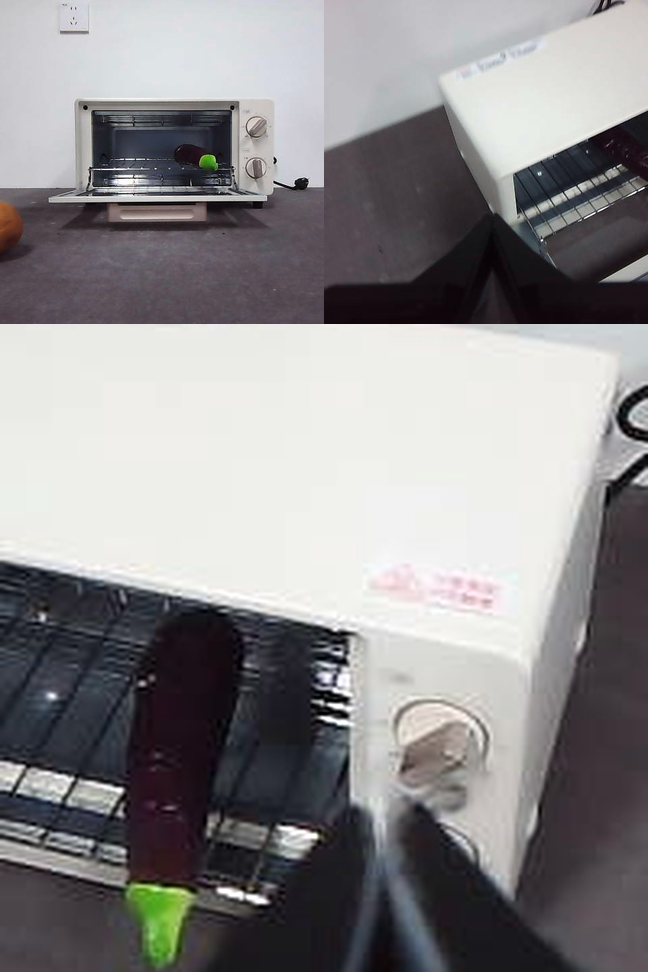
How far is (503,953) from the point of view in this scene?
0.100 metres

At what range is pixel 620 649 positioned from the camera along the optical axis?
81.6 centimetres

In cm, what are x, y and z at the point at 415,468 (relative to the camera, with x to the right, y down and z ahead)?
(3.8, -7.5, 60.3)

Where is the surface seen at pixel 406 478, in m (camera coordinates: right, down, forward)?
(0.034, -0.071, 0.599)

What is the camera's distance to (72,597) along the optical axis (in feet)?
2.566

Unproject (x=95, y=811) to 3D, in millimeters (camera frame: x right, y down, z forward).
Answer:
(-106, 76, 692)

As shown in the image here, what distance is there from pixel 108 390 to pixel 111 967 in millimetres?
260

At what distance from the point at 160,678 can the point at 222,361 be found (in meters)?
0.149

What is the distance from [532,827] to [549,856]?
0.66 inches

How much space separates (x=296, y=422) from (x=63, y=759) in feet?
0.666

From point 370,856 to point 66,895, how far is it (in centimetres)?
60.7

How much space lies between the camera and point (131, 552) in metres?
0.567

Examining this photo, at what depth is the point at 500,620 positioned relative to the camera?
21.13 inches

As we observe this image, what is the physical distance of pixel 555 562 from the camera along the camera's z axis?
56.2 cm

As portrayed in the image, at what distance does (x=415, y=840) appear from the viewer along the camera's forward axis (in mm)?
120

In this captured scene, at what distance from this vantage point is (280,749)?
27.27 inches

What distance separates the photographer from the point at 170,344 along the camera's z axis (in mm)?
671
